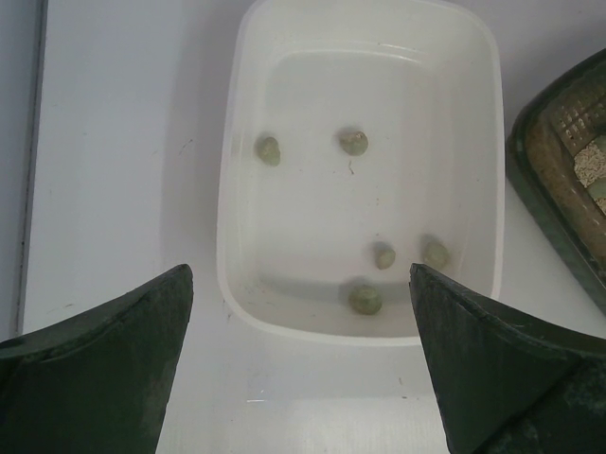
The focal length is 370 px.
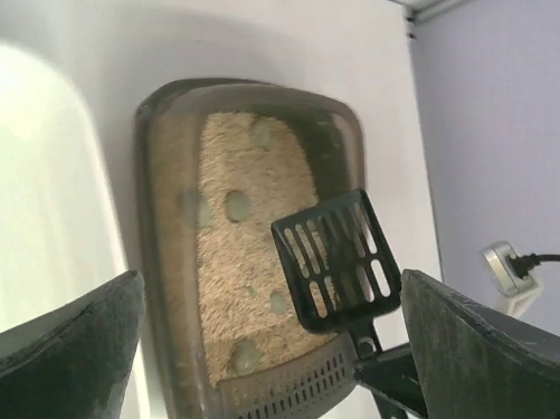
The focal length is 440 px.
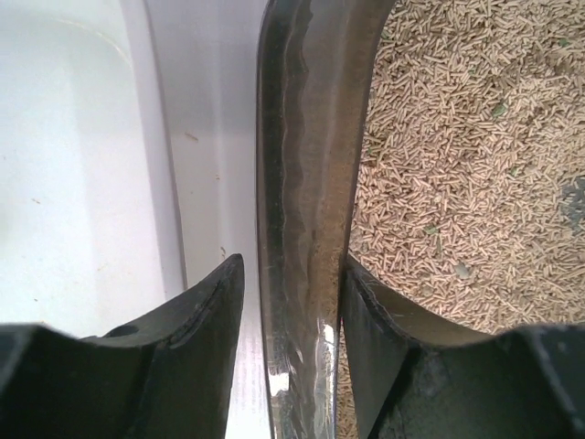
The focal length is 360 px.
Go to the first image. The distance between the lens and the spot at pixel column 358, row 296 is 40.7 centimetres.
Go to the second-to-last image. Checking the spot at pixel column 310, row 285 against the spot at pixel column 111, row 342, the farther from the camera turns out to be the spot at pixel column 310, row 285.
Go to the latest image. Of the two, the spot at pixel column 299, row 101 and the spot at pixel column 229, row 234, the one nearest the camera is the spot at pixel column 299, row 101.
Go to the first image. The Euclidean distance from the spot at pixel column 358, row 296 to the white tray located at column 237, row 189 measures 17.5 centimetres.
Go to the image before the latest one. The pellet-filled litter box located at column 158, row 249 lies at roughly 36.2 centimetres from the camera.
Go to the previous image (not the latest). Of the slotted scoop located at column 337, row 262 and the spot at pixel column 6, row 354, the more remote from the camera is the slotted scoop located at column 337, row 262.
